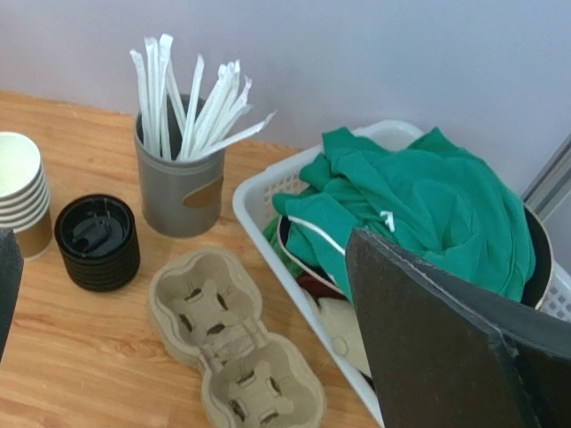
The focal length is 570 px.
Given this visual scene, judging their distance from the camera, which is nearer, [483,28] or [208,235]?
[483,28]

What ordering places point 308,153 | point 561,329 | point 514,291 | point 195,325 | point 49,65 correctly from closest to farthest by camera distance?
point 561,329, point 514,291, point 195,325, point 308,153, point 49,65

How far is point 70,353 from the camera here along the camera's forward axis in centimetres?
62.4

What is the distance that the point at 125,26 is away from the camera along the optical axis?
695 mm

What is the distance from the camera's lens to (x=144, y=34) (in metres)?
0.702

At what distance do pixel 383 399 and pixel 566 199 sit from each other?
0.737 meters

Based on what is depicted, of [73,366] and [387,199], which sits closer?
[387,199]

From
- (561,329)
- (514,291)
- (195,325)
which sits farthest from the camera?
(195,325)

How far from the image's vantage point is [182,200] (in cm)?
66.1

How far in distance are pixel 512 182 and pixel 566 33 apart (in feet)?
0.804

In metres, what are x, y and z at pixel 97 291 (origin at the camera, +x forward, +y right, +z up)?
(0.668, -0.226, -0.094)

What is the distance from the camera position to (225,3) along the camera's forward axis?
653 millimetres

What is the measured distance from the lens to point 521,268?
0.582m

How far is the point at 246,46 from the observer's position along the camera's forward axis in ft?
2.293

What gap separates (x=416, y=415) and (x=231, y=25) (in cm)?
62.8

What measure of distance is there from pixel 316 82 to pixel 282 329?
30.7 cm

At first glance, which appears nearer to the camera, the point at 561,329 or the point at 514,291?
the point at 561,329

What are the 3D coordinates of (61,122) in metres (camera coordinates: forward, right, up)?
(0.806, -0.333, 0.136)

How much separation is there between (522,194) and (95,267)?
585mm

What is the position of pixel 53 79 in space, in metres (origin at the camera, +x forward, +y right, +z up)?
(0.790, -0.341, 0.198)

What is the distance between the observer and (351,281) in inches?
5.96

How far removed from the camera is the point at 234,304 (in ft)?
2.048

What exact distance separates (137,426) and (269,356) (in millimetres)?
157
